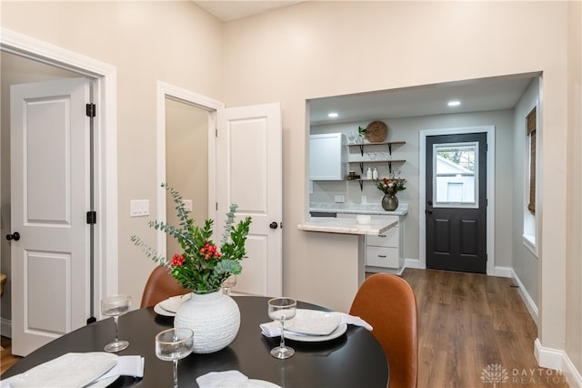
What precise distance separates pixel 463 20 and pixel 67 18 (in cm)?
267

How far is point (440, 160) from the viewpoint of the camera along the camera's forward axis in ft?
17.6

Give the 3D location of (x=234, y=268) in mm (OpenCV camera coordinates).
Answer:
(-176, 229, 1048)

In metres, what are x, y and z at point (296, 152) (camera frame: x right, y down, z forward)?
(0.05, -0.38, 3.11)

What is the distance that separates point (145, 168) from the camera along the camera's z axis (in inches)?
100

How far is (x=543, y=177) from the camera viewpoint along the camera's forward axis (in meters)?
2.32

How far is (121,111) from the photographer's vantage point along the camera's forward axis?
93.3 inches

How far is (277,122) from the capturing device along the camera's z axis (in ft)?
9.75

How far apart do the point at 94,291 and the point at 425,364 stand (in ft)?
7.81

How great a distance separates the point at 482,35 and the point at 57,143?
10.2 ft

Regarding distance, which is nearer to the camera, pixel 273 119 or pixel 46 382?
pixel 46 382

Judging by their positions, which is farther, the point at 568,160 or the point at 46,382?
the point at 568,160

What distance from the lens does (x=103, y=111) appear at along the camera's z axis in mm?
2273

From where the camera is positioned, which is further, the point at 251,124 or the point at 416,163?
the point at 416,163

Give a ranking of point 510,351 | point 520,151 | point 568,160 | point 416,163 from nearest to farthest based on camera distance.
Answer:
point 568,160 → point 510,351 → point 520,151 → point 416,163

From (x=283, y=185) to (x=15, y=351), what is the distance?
244 centimetres

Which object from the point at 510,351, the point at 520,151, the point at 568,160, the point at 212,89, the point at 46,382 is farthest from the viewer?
the point at 520,151

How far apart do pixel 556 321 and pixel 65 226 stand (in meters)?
3.43

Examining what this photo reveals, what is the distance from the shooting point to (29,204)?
2480 millimetres

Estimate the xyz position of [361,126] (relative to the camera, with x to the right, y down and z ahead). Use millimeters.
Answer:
(1218, -1171, 5848)

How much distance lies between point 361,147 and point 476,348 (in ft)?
12.2

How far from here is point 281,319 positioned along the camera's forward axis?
1100 mm

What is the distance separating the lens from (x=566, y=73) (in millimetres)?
2248
